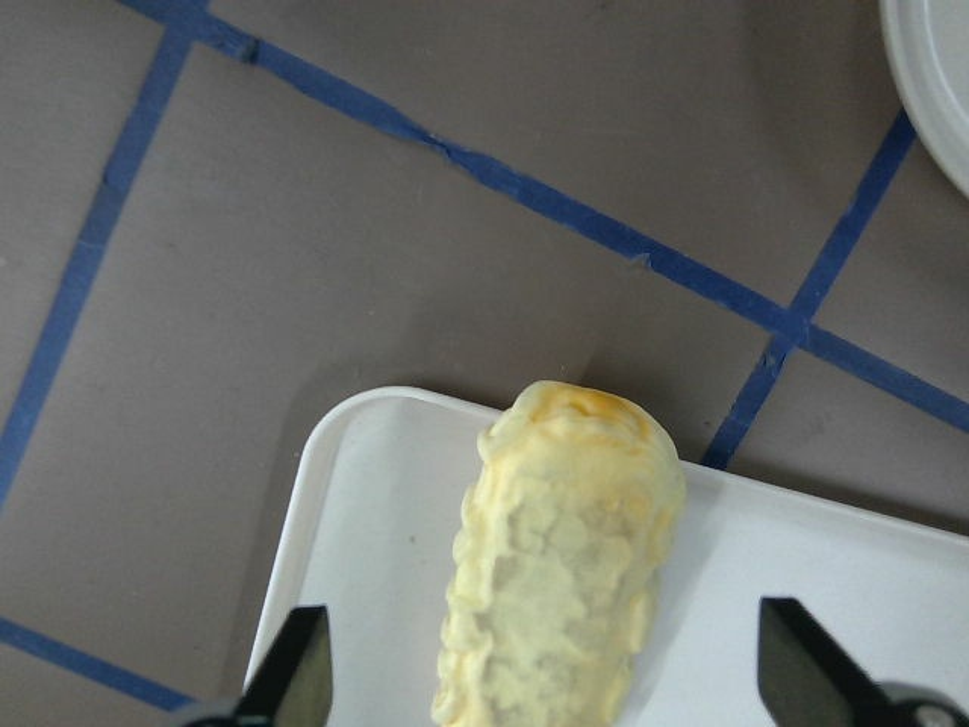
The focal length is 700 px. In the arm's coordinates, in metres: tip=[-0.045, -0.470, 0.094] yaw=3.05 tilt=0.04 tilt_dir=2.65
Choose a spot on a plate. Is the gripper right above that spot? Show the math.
Plate: pixel (388, 465)
Going straight down, the gripper lands at: (520, 527)
Gap right in the picture ≈ -0.045 m
Gap up in the picture ≈ 0.009 m
Picture right, in the arm's axes = (cos(yaw), sin(yaw)) = (cos(3.05), sin(3.05)) = (-0.996, 0.091)
Picture up, in the arm's axes = (-sin(yaw), cos(yaw)) = (-0.091, -0.996)
Move = gap right × picture right + gap up × picture up = -0.045 × (-0.996, 0.091) + 0.009 × (-0.091, -0.996) = (0.044, -0.013) m
Goal = tip + move = (-0.045, -0.470) + (0.044, -0.013) = (-0.001, -0.483) m
Distance to move = √(0.044² + (-0.013)²) = 0.046 m
Lined up (within 0.02 m)? 0.046 ≥ 0.02, so no
